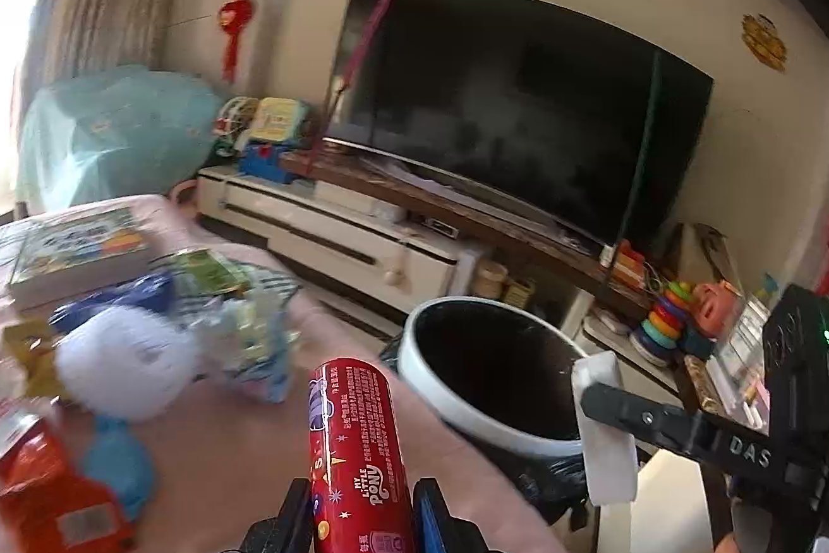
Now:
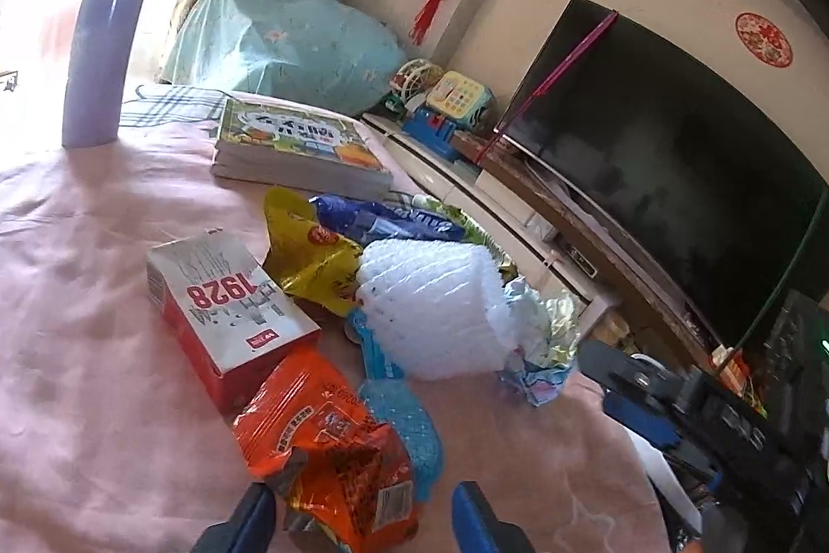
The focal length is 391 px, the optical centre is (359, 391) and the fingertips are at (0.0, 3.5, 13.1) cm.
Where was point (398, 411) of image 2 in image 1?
[113, 453]
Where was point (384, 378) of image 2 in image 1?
[108, 431]
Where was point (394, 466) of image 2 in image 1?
[72, 498]
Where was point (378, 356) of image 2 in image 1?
[101, 416]
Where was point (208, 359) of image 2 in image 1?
out of view
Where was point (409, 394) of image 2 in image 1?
[126, 437]
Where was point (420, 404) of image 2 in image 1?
[135, 441]
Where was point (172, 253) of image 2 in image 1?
out of view
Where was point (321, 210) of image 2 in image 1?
[56, 320]
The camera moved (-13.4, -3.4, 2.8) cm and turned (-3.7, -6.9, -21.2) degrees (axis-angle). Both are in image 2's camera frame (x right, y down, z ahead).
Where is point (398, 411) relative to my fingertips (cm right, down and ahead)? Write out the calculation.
Same point in image 1: (113, 453)
Lens distortion: too large to triangulate
Depth ≈ 17.0 cm
Right of the camera = (x - centre x) * depth / focal length = (398 - 359) * 17.0 / 391 = 1.7 cm
Down from the camera = (y - centre y) * depth / focal length = (411 - 391) * 17.0 / 391 = 0.9 cm
Offset = (right, down, depth) - fingertips = (1.7, 0.9, 17.0) - (0.0, 3.5, 13.1) = (1.7, -2.6, 3.9) cm
If I closed now, would that point be between the fingertips? no
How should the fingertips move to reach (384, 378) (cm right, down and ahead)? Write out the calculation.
Same point in image 1: (108, 431)
Lens distortion: too large to triangulate
Depth ≈ 18.7 cm
Right of the camera = (x - centre x) * depth / focal length = (384 - 359) * 18.7 / 391 = 1.2 cm
Down from the camera = (y - centre y) * depth / focal length = (378 - 391) * 18.7 / 391 = -0.6 cm
Offset = (right, down, depth) - fingertips = (1.2, -0.6, 18.7) - (0.0, 3.5, 13.1) = (1.2, -4.1, 5.6) cm
If I closed now, would that point be between the fingertips? no
